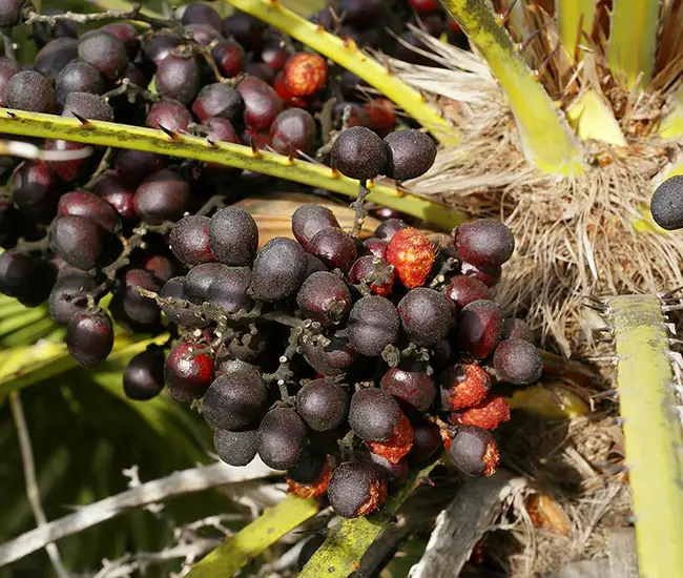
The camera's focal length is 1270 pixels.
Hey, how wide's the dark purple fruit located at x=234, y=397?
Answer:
Approximately 0.6 inches.
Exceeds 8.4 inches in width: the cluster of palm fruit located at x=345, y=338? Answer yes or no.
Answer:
No
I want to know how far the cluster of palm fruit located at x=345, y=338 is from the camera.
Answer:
I'd estimate 13.3 inches.
